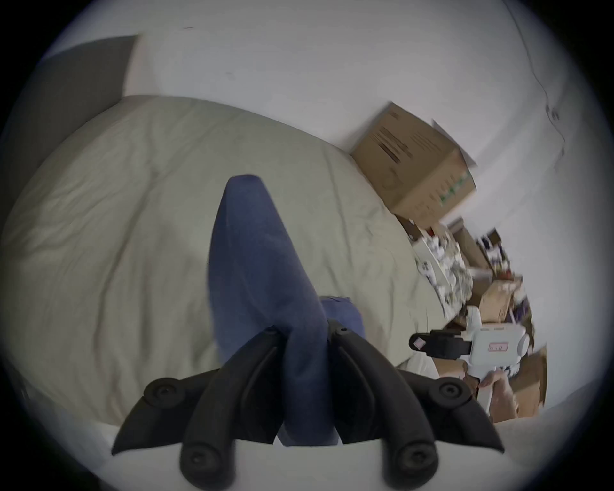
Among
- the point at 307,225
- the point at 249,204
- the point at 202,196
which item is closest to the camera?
the point at 249,204

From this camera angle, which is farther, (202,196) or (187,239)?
(202,196)

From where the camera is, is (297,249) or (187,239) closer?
(187,239)

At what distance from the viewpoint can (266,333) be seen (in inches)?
3.54

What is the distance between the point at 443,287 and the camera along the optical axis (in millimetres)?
643

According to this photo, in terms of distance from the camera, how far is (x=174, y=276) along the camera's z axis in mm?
231

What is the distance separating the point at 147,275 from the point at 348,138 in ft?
4.205

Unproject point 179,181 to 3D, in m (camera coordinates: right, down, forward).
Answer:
(-0.288, -0.146, 0.330)

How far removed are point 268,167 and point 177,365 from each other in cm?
54.9

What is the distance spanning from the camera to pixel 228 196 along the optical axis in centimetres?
13.9

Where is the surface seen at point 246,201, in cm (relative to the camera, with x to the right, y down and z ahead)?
(-4.8, -3.6, 13.6)

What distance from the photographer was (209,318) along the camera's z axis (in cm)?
22.9

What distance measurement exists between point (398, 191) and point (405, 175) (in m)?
0.093

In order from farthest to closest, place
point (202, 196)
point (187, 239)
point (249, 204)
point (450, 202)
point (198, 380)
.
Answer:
point (450, 202) → point (202, 196) → point (187, 239) → point (249, 204) → point (198, 380)

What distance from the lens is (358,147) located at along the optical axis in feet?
3.649

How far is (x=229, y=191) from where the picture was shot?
14.1cm

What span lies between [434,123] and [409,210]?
494 millimetres

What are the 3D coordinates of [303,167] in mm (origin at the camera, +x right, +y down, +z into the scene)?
(-15, -303, 654)

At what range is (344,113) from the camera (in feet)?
2.999

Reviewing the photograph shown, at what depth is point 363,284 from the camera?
43.5 centimetres

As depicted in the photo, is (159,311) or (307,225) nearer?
(159,311)

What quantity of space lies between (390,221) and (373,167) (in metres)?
0.407

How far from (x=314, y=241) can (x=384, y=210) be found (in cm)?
56.2
